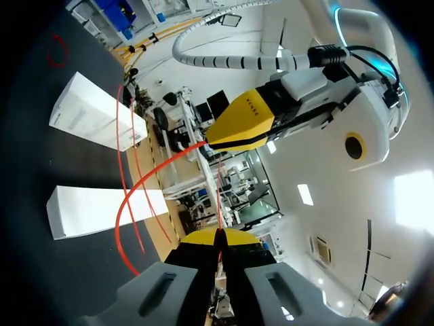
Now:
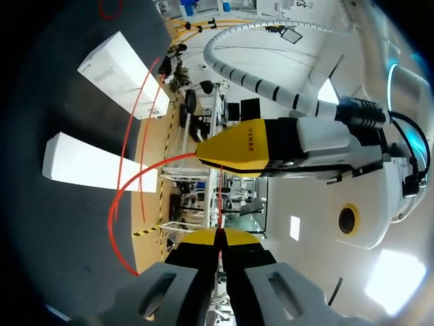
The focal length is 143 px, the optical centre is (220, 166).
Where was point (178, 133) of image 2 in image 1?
[161, 153]
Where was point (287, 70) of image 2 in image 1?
[239, 54]
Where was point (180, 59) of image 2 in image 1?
[136, 83]
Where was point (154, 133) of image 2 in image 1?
[141, 160]
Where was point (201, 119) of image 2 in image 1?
[177, 131]
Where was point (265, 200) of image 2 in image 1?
[267, 181]
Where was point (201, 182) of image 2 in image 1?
[201, 190]
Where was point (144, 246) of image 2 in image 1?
hidden
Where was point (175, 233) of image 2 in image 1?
hidden
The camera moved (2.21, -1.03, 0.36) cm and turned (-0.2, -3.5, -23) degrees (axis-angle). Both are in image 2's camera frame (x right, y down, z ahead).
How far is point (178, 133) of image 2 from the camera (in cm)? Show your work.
In image 1: (161, 153)
Lens distortion: too large to triangulate
Estimated depth ≈ 246.6 cm
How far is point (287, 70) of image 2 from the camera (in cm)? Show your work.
In image 1: (239, 54)
Lens distortion: too large to triangulate
Estimated depth ≈ 223.9 cm
